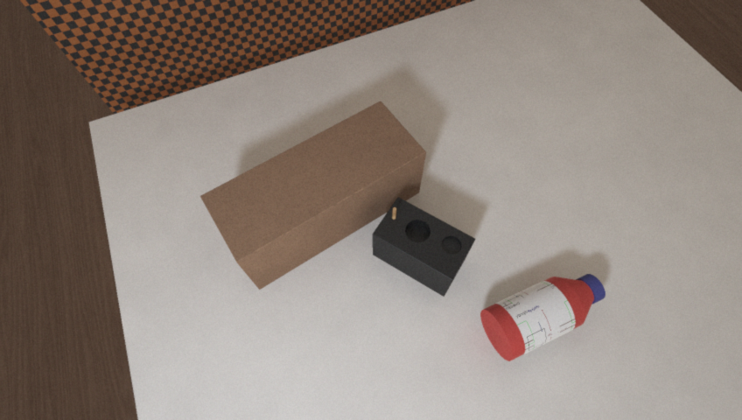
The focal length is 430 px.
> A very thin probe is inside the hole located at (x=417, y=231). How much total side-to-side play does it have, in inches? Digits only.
1.1
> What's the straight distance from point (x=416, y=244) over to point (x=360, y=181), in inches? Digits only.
3.5
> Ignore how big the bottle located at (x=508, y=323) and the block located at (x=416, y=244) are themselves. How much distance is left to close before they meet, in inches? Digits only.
1.6
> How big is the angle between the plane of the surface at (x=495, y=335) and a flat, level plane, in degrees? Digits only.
90
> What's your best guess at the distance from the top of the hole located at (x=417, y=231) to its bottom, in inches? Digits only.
0.6
